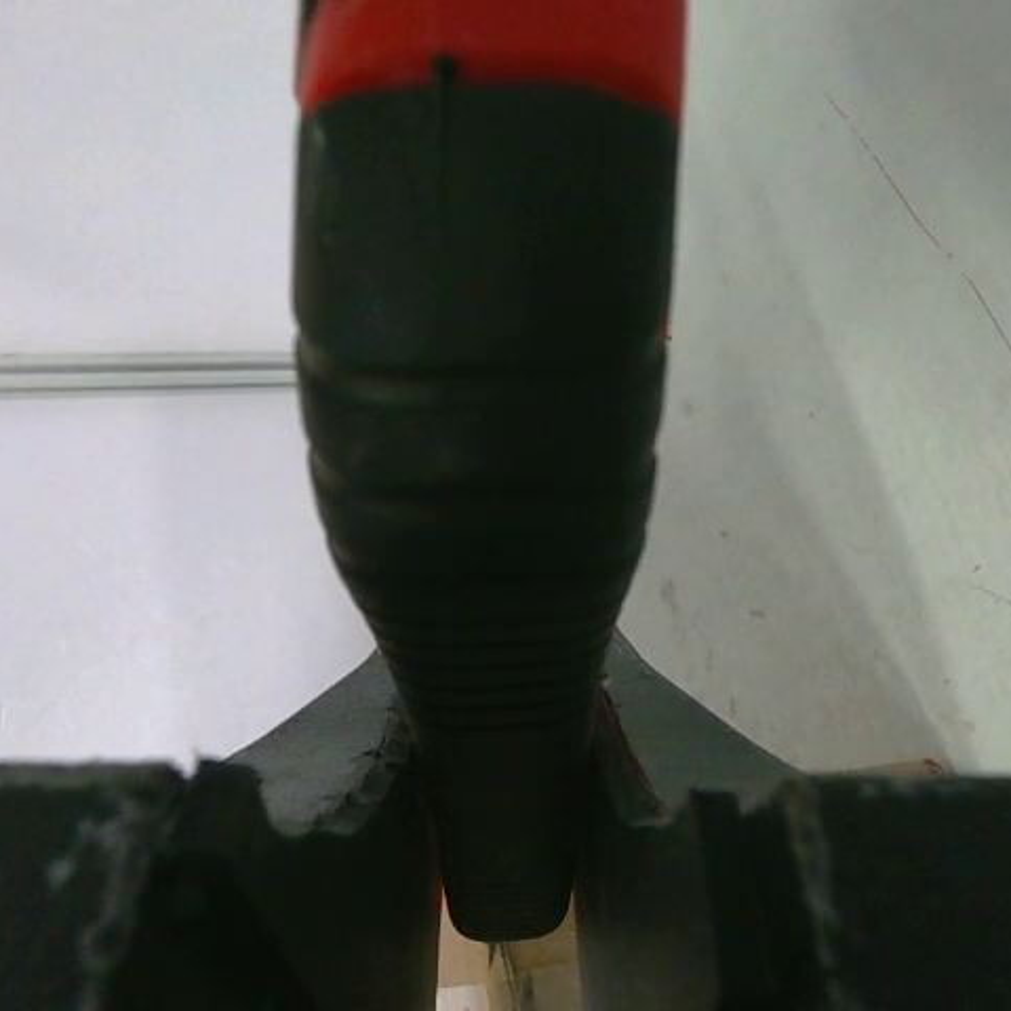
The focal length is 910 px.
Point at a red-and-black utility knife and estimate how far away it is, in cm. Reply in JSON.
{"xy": [487, 106], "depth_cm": 5.0}
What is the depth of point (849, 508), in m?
0.245
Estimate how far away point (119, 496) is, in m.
0.851
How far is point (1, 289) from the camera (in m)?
0.744
